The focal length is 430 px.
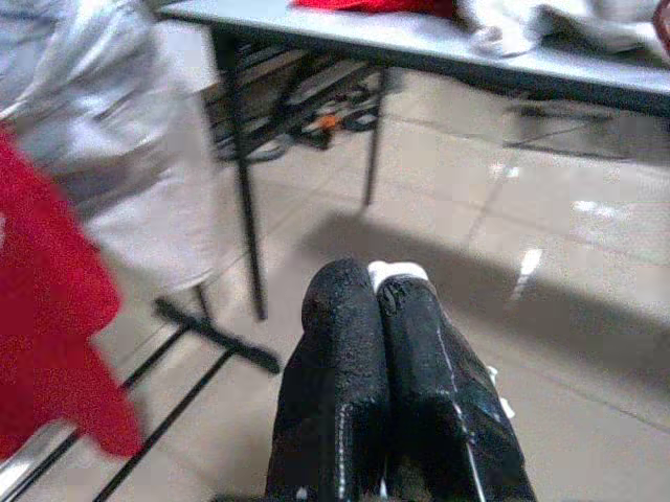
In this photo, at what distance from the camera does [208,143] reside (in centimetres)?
59.7

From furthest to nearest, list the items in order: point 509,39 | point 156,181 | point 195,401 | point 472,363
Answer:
point 195,401
point 156,181
point 509,39
point 472,363

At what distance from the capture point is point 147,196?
61.6cm

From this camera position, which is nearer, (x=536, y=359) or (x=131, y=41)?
(x=131, y=41)

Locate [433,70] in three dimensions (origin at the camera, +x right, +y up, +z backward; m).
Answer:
(0.103, 0.196, -0.464)

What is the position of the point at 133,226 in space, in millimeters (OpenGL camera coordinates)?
(-307, 36, -638)

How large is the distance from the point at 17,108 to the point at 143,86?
0.13 m

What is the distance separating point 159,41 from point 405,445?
1.829 ft

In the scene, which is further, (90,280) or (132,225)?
(132,225)

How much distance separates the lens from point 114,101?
1.602ft

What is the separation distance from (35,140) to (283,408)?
0.54m

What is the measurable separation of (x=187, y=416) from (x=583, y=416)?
2.653 feet

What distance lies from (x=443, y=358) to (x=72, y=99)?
53.8 centimetres

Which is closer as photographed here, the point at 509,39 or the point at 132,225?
the point at 509,39

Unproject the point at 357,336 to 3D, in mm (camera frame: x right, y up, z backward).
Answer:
(3, -13, -65)

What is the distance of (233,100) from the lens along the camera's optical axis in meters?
0.67

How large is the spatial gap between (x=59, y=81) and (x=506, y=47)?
1.517 feet

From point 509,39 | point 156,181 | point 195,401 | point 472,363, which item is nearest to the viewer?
point 472,363

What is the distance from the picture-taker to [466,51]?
447 millimetres

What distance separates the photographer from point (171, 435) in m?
0.85

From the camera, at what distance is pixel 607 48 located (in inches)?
16.62

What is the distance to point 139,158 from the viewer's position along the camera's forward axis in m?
0.55

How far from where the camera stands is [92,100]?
47.5 centimetres
